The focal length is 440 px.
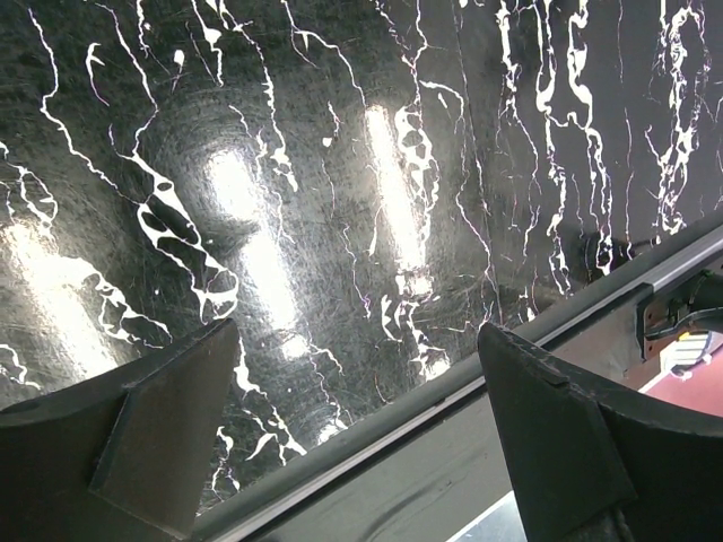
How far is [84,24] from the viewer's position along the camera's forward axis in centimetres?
20.2

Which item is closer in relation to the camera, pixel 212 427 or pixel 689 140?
pixel 212 427

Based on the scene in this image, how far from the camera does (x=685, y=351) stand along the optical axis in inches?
20.64

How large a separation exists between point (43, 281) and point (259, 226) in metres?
0.111

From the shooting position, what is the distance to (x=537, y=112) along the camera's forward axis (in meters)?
0.342

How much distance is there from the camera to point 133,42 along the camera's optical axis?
21.2 cm

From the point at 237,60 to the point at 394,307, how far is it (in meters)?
0.185

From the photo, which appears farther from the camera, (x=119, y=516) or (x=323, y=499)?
(x=323, y=499)

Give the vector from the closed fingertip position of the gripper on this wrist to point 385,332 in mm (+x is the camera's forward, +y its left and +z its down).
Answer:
(170, -18, 22)

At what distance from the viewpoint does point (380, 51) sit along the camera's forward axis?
0.891ft

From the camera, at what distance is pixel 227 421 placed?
276 millimetres

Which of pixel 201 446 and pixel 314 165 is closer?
pixel 201 446

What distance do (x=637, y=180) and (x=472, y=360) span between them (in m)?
0.243

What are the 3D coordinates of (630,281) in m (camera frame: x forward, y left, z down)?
(0.464, -0.285, 0.007)

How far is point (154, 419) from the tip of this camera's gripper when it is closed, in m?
0.073

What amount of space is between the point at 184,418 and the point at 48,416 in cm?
4.1

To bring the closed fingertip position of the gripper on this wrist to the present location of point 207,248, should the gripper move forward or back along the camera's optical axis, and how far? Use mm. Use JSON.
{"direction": "forward", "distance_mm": 99}

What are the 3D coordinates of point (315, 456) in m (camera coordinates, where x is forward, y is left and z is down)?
(0.316, 0.034, 0.131)

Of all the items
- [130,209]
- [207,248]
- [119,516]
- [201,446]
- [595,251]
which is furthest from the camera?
[595,251]

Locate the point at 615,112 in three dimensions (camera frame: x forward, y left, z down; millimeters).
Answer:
(385, -222, -144)

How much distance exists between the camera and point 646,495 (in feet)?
0.205

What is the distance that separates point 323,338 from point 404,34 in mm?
203

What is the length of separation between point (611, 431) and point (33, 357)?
256 mm

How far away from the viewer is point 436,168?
1.015ft

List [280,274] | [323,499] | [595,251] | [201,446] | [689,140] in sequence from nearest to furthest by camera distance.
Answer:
1. [201,446]
2. [280,274]
3. [323,499]
4. [595,251]
5. [689,140]

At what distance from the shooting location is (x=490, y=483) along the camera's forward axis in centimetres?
40.7

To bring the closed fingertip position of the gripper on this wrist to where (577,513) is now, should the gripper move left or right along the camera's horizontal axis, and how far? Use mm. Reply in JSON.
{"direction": "right", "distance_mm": 42}
